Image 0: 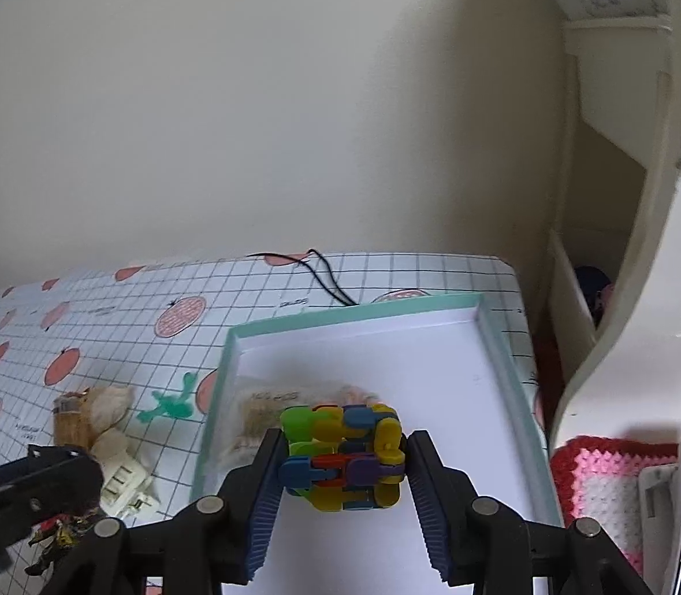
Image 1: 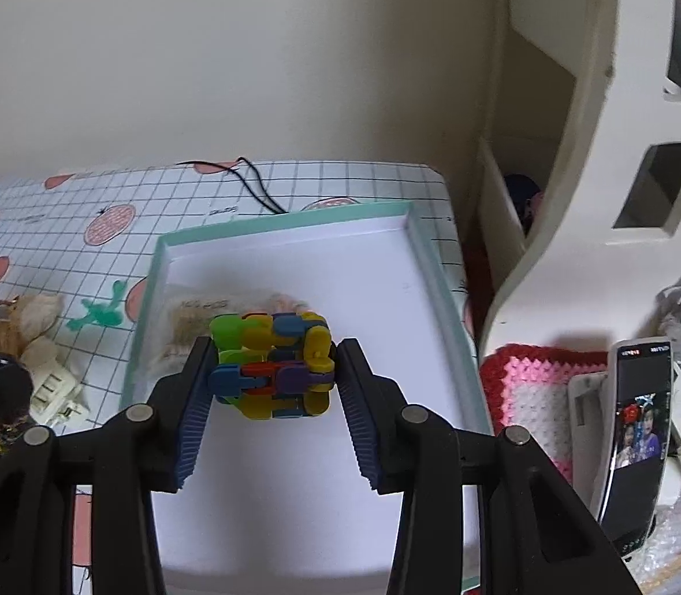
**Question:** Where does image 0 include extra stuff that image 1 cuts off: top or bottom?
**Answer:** Top.

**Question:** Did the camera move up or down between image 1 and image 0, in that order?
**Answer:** Up.

